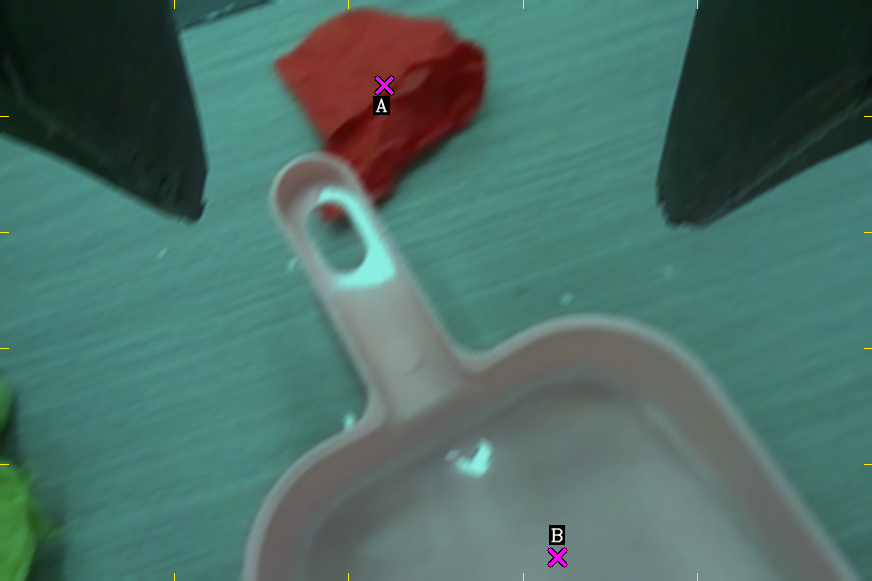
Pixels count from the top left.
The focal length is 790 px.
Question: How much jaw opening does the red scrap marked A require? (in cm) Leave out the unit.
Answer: 6

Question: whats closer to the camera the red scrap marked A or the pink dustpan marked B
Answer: pink dustpan

